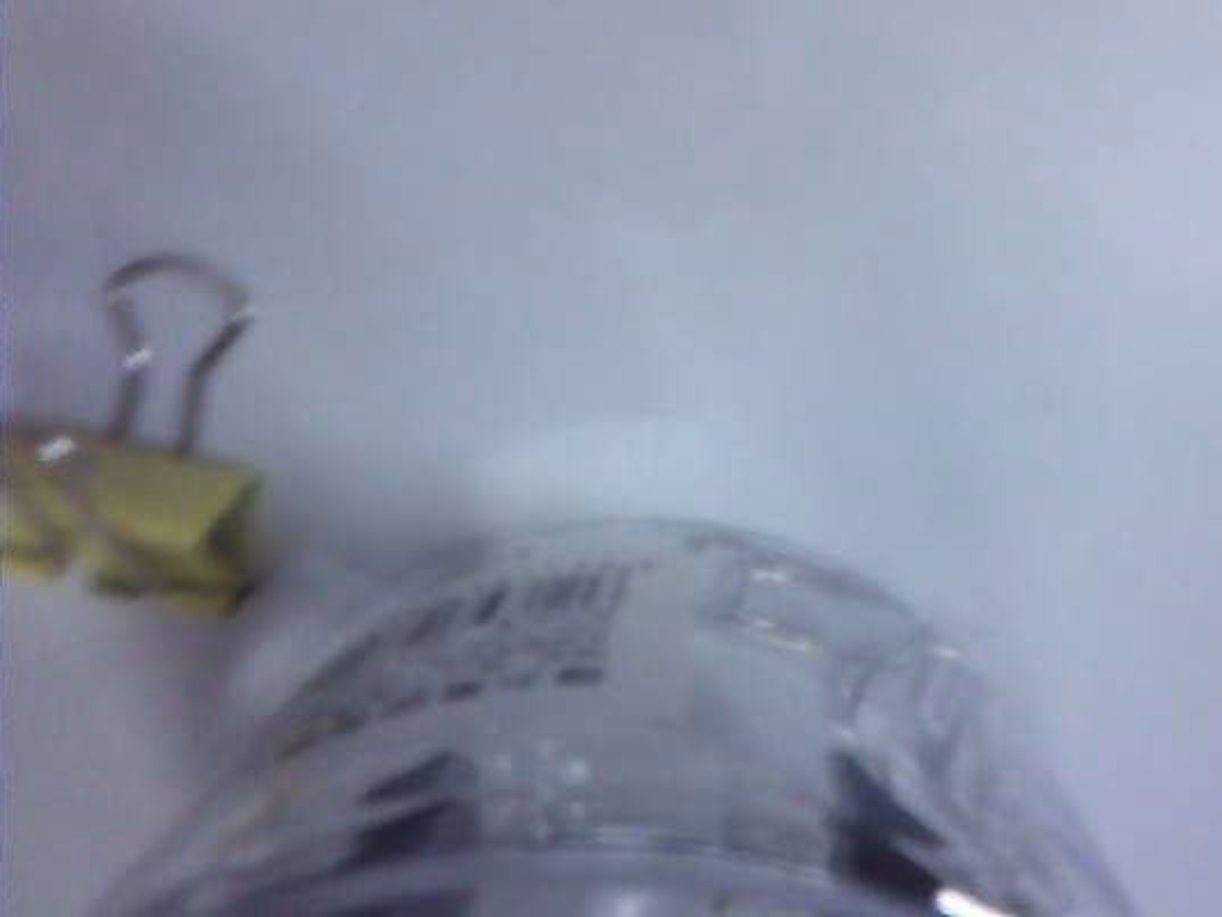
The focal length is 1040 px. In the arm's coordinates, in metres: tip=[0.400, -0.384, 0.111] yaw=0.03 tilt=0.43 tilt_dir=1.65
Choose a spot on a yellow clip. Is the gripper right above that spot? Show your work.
Yellow clip: pixel (152, 521)
Where the gripper would land: (673, 689)
Offset right in the picture: about -0.051 m
Offset up in the picture: about 0.021 m
Picture right, in the arm's axes = (cos(yaw), sin(yaw)) = (cos(0.03), sin(0.03)) = (1.000, 0.030)
Picture up, in the arm's axes = (-sin(yaw), cos(yaw)) = (-0.030, 1.000)
Move = offset right * picture right + offset up * picture up = -0.051 * (1.000, 0.030) + 0.021 * (-0.030, 1.000) = (-0.052, 0.019) m
New position = tip + move = (0.400, -0.384) + (-0.052, 0.019) = (0.348, -0.365) m
Length of the move = sqrt((-0.052)^2 + 0.019^2) = 0.055 m
Lined up (within 0.02 m)? 0.055 >= 0.02, so no
